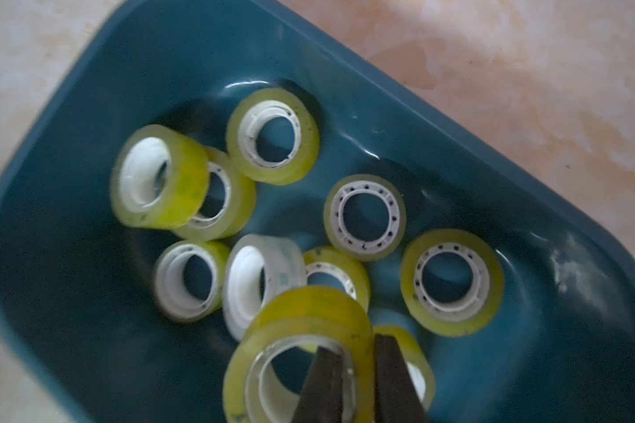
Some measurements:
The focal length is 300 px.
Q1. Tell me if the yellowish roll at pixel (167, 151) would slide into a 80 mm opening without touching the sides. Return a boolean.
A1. True

